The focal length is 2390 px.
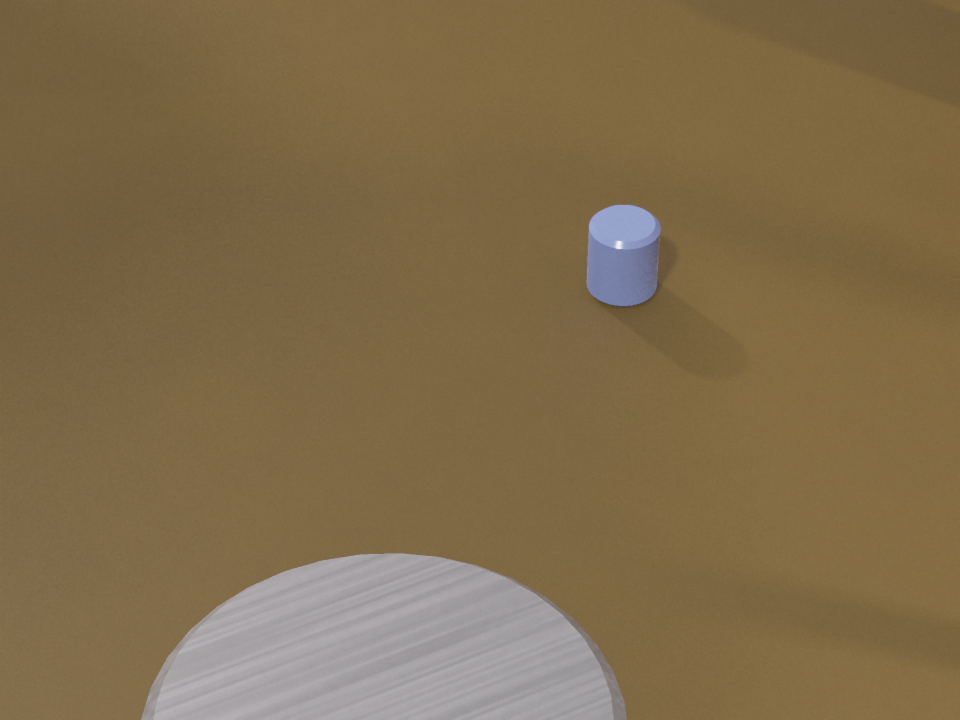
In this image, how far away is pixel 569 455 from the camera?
1.886 feet

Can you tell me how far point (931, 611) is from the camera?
1.760 feet

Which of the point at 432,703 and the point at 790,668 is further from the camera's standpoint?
the point at 790,668

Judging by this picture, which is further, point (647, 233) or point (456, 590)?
point (647, 233)

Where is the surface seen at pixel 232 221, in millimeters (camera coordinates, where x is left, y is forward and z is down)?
(67, 645, -37)

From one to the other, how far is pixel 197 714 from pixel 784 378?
30.0cm

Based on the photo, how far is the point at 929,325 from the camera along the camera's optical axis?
0.61 meters

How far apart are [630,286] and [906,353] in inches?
2.82

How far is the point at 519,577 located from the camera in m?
0.54

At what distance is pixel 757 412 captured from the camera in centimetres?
58.7

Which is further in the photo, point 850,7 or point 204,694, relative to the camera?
point 850,7

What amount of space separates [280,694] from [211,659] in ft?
0.04

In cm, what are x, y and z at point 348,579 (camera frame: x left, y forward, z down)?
(1.9, 34.2, 3.1)

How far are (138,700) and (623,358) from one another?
0.519 feet

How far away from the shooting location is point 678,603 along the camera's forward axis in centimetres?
53.8

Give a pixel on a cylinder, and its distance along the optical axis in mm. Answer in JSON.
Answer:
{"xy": [623, 255], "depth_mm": 605}

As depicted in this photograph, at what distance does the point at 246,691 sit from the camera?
0.33 metres

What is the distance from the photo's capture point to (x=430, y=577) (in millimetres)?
342
